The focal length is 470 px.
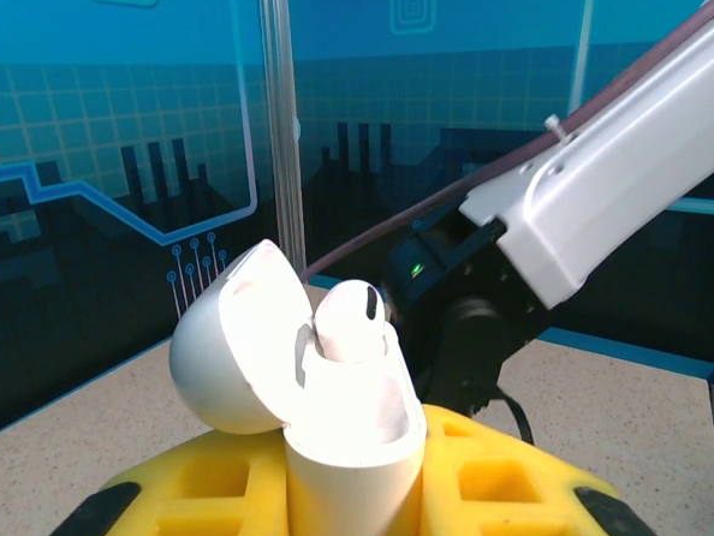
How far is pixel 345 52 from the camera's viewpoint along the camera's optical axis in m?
0.777

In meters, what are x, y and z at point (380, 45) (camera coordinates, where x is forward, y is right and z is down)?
(0.743, 0.038, -0.357)

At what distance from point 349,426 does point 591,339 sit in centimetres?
74.2

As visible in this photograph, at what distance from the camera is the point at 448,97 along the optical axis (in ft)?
2.354

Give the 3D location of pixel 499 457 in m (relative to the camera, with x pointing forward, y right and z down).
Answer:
(0.068, 0.021, 0.027)

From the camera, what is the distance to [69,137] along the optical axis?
57.6cm

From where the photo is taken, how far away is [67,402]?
589 millimetres

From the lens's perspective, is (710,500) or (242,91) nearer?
(710,500)

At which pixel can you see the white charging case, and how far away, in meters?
[355, 450], 0.062 meters

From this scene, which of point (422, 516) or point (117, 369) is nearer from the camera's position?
point (422, 516)

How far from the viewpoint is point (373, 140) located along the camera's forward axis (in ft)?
2.651

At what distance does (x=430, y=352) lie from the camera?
212 mm

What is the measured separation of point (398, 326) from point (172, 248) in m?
0.602

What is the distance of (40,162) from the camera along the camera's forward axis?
55.3 centimetres

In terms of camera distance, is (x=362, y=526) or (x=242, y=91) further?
(x=242, y=91)

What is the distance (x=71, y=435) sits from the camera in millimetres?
530

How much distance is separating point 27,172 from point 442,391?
1.865ft

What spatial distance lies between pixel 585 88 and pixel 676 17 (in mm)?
115
